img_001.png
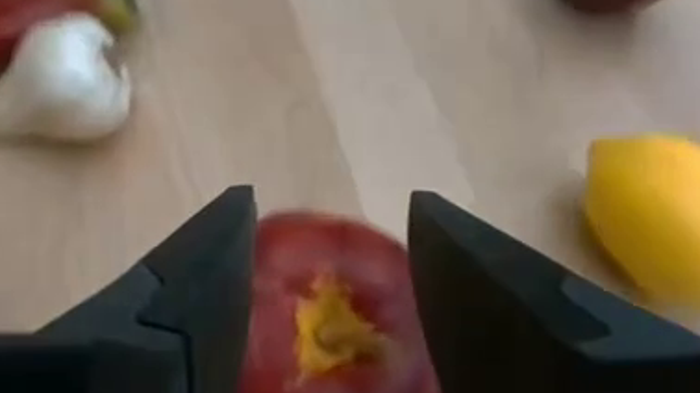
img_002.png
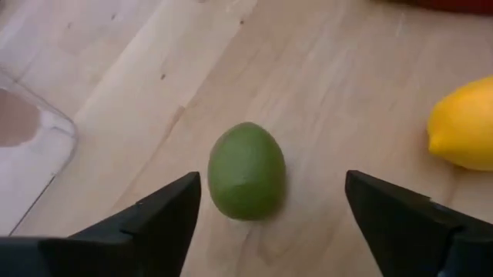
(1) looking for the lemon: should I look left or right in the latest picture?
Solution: right
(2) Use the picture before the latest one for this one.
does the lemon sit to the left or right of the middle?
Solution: right
